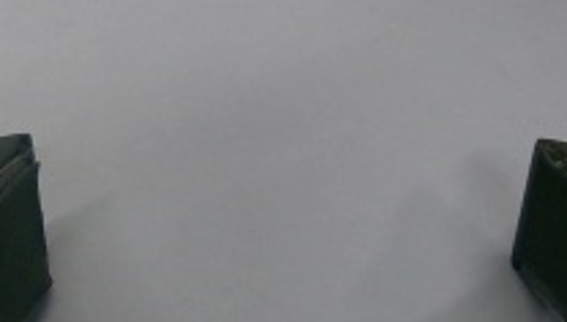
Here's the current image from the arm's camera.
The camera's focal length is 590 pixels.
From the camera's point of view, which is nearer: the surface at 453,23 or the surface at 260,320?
the surface at 260,320
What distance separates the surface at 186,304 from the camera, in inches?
3.8 in
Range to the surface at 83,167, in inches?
4.4 in
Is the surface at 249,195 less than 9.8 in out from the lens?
yes
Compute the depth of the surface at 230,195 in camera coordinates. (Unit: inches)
4.4 in
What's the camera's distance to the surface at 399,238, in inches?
4.3 in
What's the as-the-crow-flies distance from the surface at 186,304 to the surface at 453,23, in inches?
3.6 in
